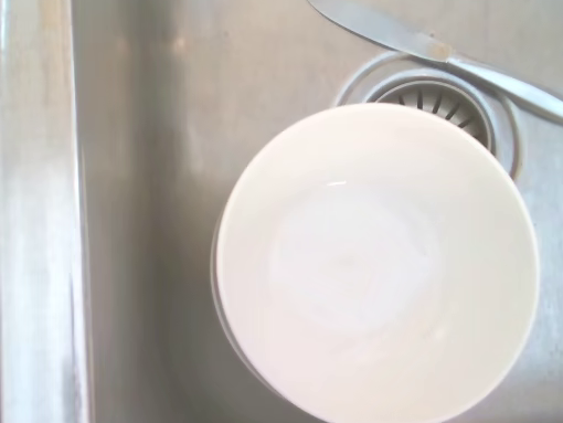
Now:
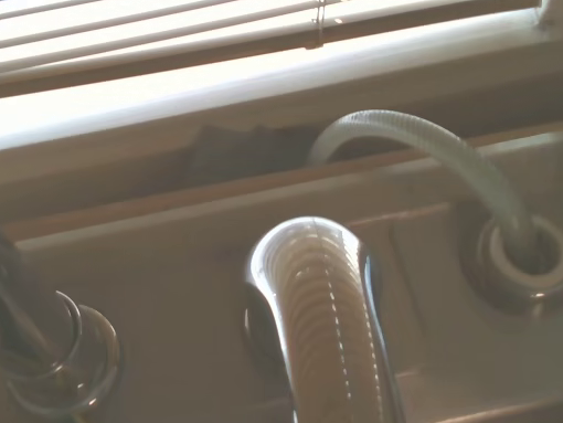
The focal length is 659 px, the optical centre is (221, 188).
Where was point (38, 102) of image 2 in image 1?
out of view
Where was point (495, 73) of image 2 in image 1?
out of view
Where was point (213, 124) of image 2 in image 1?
out of view
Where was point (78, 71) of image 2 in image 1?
out of view
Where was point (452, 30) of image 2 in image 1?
out of view
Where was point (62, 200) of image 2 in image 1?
out of view
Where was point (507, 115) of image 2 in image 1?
out of view
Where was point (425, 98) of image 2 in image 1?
out of view
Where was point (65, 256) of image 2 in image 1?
out of view
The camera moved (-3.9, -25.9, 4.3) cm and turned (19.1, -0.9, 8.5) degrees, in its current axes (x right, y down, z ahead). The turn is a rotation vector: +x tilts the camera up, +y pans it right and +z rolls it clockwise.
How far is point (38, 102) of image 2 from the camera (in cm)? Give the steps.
Match in image 1: out of view, so can't triangulate
Estimated depth: about 45.3 cm
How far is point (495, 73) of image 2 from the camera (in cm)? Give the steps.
Match in image 1: out of view, so can't triangulate
Estimated depth: about 47.8 cm
